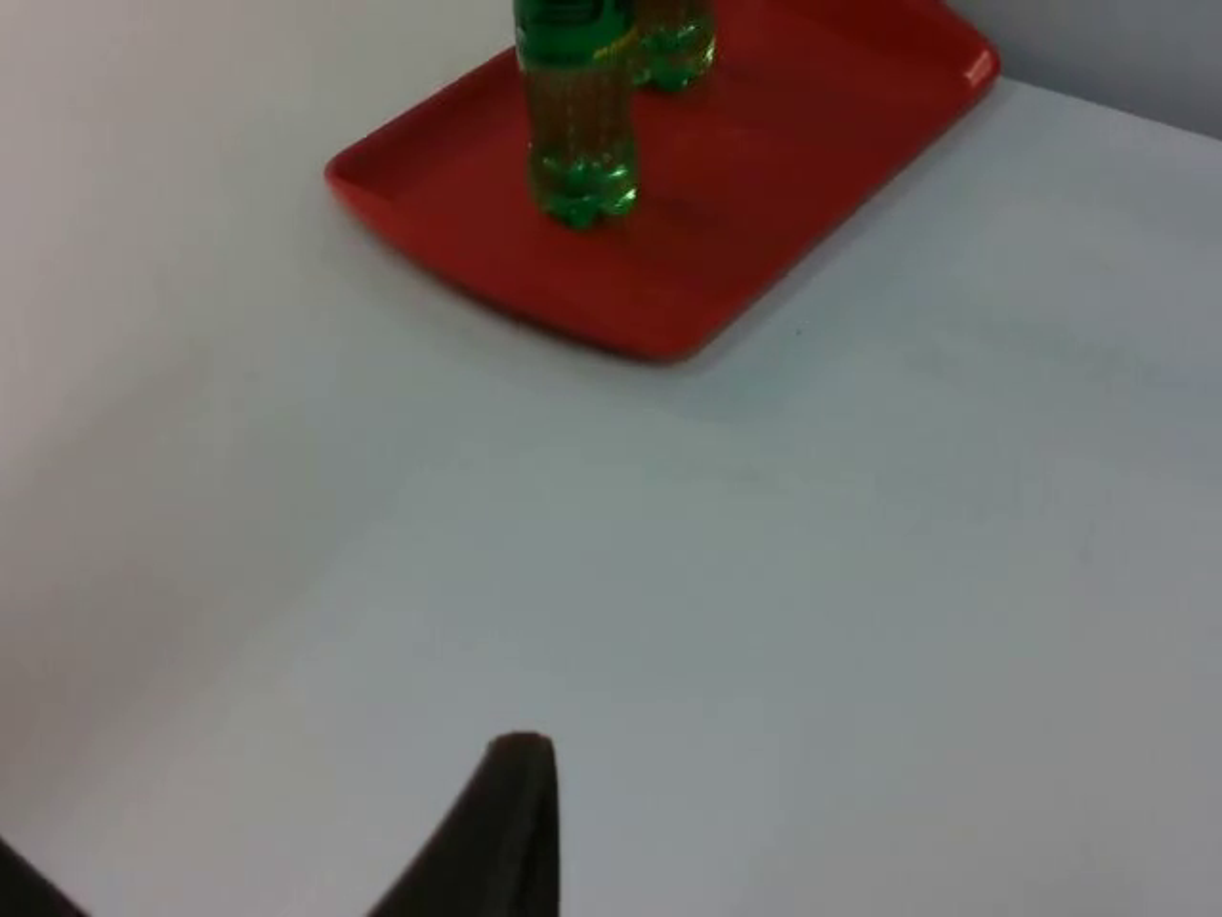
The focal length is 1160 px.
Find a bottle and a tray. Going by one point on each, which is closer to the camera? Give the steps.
Bottle: pixel (575, 42), depth ≈ 55.8 cm
Tray: pixel (825, 94), depth ≈ 72.0 cm
Comparison: 55.8 < 72.0
Closer: bottle
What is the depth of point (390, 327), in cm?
59.5
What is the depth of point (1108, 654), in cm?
45.4
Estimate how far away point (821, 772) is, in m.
0.424
